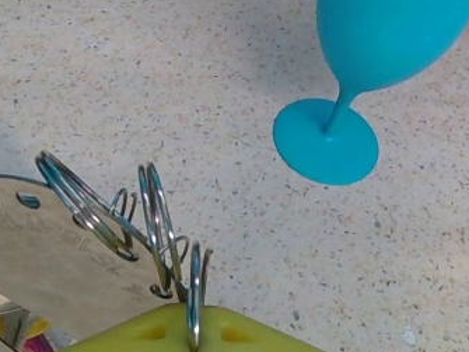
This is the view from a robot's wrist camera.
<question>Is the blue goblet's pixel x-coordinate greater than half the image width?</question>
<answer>yes</answer>
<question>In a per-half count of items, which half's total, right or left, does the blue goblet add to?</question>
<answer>right</answer>
